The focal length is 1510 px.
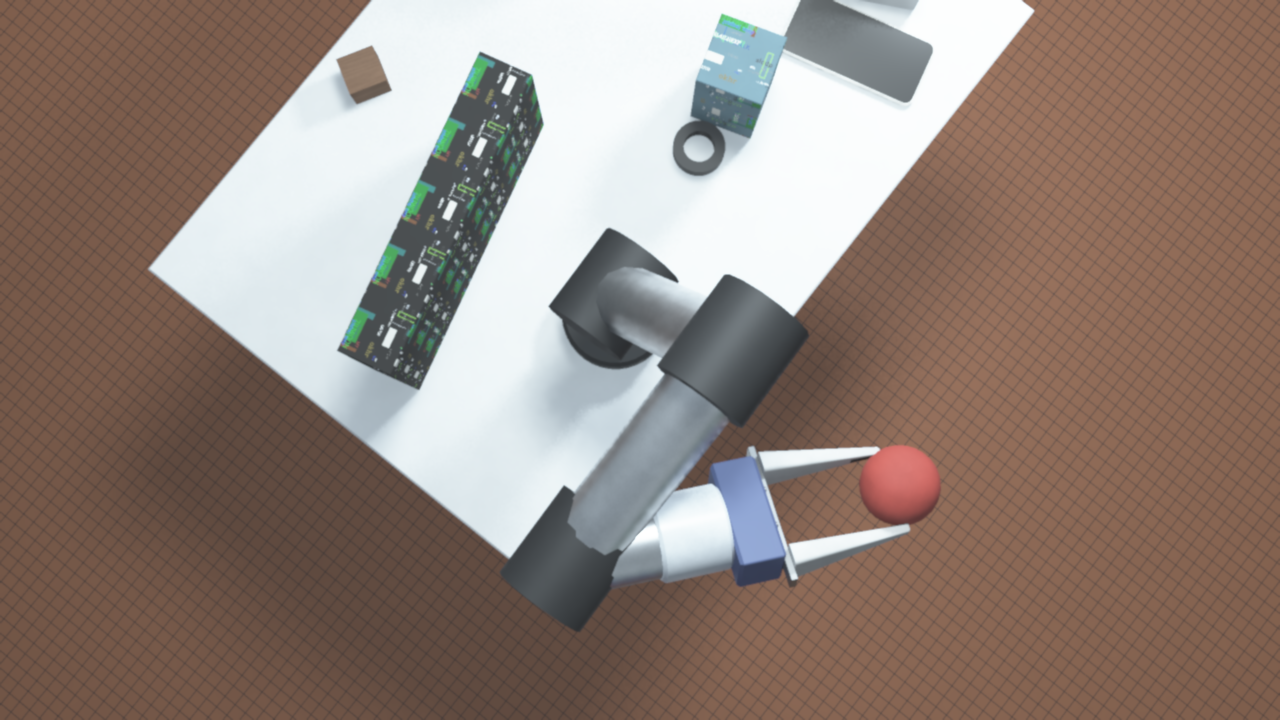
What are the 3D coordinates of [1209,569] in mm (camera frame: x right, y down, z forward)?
(835, 307, 2211)

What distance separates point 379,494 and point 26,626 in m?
0.545

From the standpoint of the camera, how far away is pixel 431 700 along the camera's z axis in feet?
7.179

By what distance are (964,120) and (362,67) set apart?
3.508ft

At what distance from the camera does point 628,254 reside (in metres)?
1.342

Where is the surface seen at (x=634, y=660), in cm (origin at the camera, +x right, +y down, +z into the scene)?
(-0.8, 43.7, 219.5)

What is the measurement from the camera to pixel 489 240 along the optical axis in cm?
155.4

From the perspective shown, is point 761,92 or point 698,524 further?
point 761,92

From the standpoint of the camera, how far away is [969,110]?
2.273 metres

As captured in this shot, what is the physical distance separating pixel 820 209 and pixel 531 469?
40.1 centimetres

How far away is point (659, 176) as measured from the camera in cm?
156.5

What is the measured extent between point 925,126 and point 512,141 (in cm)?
44.2

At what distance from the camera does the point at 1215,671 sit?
2197 millimetres

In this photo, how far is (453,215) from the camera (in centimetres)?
137.0

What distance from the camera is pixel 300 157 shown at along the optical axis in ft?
5.135

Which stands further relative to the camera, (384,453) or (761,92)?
(384,453)

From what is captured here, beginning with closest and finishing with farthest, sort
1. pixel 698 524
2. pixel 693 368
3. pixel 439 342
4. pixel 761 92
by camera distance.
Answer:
1. pixel 693 368
2. pixel 698 524
3. pixel 761 92
4. pixel 439 342
